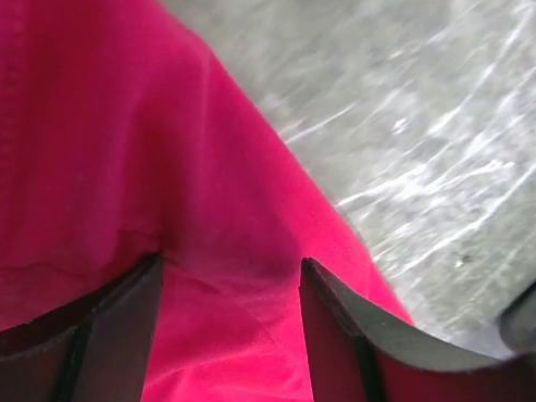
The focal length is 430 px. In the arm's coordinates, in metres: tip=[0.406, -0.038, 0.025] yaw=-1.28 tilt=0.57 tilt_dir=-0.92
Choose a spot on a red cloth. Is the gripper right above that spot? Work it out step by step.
Red cloth: at (78, 140)
Spot straight below the gripper: (228, 265)
Error right in the picture ≈ -0.037 m
Error up in the picture ≈ 0.055 m
Picture right, in the arm's axes = (cos(yaw), sin(yaw)) = (cos(-1.28), sin(-1.28)) = (0.287, -0.958)
Picture up, in the arm's axes = (-sin(yaw), cos(yaw)) = (0.958, 0.287)
Move = error right * picture right + error up * picture up = -0.037 * (0.287, -0.958) + 0.055 * (0.958, 0.287) = (0.042, 0.051) m
Goal = tip + move = (0.406, -0.038) + (0.042, 0.051) = (0.448, 0.013) m
Length of the move = sqrt(0.042^2 + 0.051^2) = 0.066 m
Lined up (within 0.02 m)? 0.066 >= 0.02, so no
